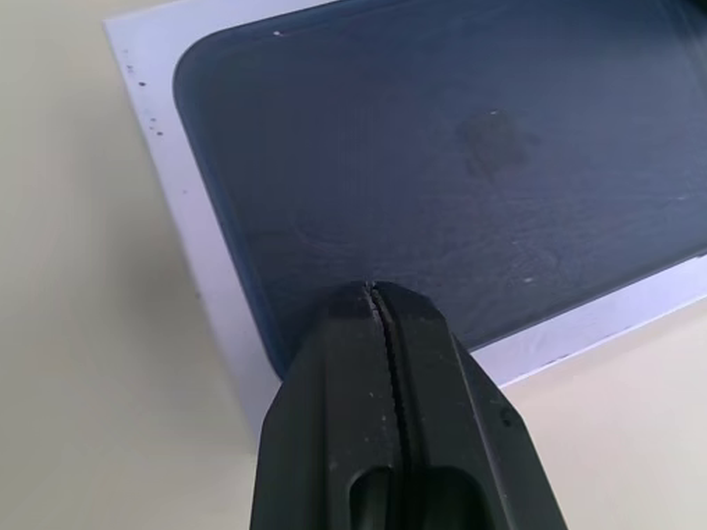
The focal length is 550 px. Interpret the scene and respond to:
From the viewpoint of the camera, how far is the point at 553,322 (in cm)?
10.9

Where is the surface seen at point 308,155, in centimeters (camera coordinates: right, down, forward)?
(-0.9, -2.1, 10.5)

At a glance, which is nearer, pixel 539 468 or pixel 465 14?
pixel 539 468

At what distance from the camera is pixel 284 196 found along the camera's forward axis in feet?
0.336

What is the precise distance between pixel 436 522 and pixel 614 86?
10.3 centimetres

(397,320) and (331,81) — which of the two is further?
(331,81)

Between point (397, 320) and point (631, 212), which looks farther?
point (631, 212)

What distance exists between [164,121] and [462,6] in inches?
2.68

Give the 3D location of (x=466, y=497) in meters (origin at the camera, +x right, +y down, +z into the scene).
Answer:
(0.012, 0.024, 0.058)

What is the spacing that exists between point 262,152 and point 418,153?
3.1cm

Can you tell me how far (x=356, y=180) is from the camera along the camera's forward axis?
10.6 centimetres

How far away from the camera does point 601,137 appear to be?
120 millimetres

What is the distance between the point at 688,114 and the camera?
0.126m

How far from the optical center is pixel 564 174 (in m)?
0.116

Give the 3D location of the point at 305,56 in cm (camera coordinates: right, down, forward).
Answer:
(-1.0, -4.2, 10.9)

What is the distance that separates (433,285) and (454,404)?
41mm

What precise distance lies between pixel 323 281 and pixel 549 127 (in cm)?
5.8

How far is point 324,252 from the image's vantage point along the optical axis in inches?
4.02

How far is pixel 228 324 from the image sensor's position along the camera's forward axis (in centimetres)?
9.5

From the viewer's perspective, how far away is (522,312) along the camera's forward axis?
108mm

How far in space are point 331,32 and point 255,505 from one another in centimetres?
9.1
